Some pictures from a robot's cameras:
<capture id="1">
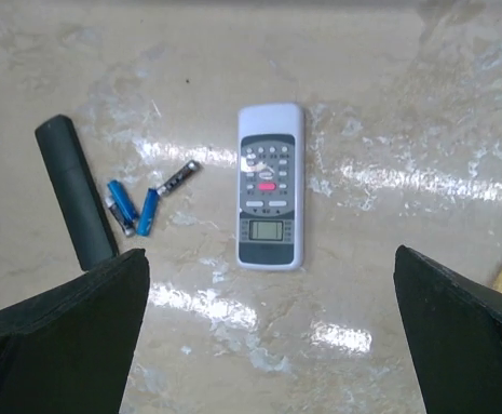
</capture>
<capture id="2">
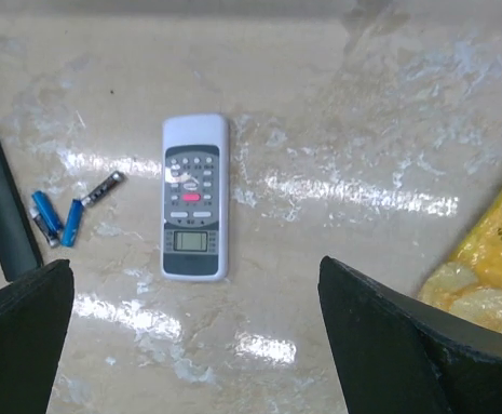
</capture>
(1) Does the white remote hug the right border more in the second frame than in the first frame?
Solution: no
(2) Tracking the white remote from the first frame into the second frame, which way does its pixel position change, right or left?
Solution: left
